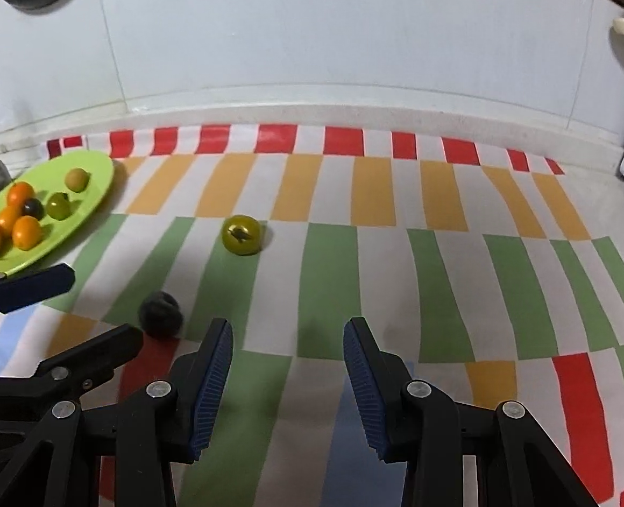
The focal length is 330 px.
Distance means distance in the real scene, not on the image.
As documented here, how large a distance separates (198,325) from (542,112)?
1.447ft

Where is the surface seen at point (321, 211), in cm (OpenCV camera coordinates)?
(0.8, -3.5, 27.2)

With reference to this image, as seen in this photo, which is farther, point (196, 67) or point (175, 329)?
point (196, 67)

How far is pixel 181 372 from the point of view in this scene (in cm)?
8.5

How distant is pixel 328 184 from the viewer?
299 millimetres

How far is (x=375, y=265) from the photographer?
231mm

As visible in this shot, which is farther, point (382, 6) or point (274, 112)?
point (274, 112)

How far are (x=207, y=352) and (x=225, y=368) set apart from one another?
0.52 inches

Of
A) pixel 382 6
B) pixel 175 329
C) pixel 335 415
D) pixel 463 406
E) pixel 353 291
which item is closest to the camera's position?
pixel 463 406

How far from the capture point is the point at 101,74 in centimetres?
31.6

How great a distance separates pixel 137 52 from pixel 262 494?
434mm

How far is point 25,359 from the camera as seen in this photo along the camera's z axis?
164 millimetres

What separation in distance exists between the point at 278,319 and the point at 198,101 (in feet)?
0.946

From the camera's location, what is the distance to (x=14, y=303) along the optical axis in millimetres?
125

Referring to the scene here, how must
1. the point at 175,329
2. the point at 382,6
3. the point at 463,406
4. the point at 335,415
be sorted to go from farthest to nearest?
the point at 382,6, the point at 175,329, the point at 335,415, the point at 463,406

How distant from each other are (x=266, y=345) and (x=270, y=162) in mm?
201

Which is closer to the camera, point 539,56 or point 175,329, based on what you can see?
point 175,329

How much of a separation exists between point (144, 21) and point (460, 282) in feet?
1.344

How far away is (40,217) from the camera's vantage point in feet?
0.868

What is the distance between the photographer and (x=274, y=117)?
347 mm

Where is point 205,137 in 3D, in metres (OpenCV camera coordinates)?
(-0.122, -0.135, 0.355)

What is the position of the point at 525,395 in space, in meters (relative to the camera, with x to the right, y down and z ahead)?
(0.129, 0.086, 0.156)

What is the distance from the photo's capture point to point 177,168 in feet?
1.073
